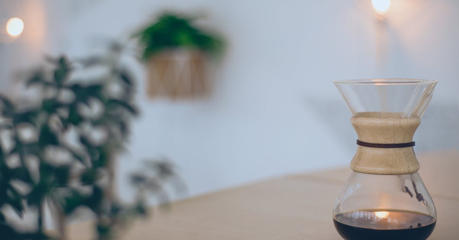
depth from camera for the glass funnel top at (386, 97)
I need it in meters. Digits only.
0.835
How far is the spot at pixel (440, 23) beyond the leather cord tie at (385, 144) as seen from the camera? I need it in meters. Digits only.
0.375
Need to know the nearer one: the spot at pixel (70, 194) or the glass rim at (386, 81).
spot at pixel (70, 194)
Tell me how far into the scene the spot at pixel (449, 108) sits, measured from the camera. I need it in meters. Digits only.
1.161
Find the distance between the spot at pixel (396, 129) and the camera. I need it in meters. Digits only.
0.817
